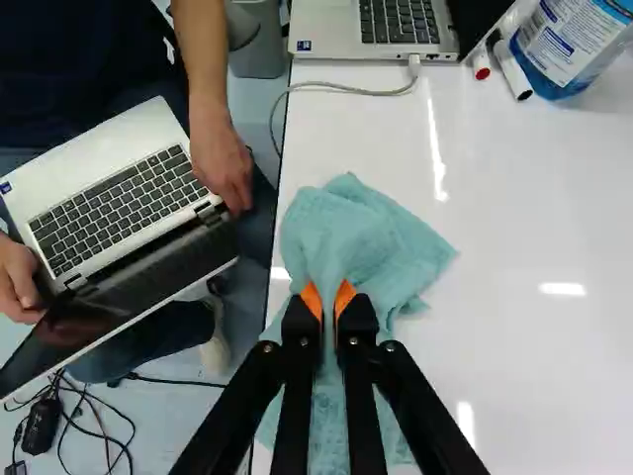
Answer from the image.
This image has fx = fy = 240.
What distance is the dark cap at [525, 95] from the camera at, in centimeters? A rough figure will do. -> about 29 centimeters
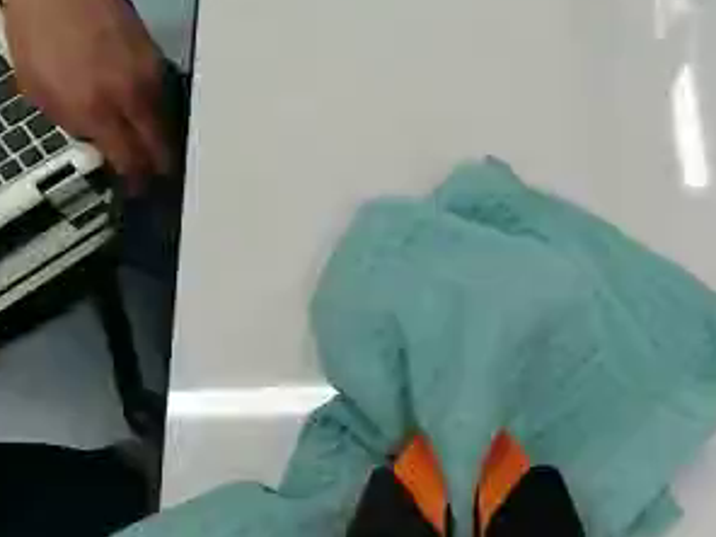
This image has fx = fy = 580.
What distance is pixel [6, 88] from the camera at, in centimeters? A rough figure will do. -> about 49 centimeters
